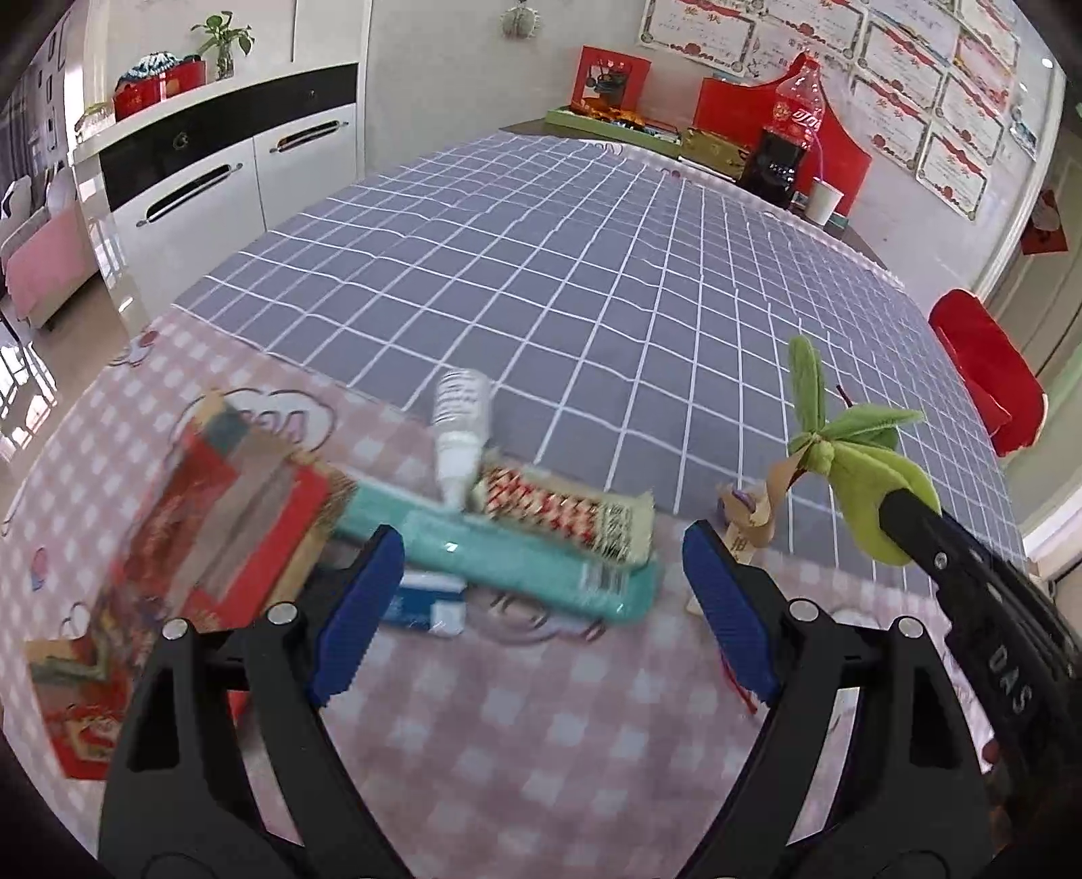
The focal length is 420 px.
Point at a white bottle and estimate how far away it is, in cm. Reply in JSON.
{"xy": [464, 392], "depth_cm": 17.2}
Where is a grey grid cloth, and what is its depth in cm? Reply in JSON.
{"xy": [629, 306], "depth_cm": 27.9}
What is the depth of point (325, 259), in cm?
26.5
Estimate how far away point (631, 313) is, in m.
0.274
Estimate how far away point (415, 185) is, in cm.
37.3
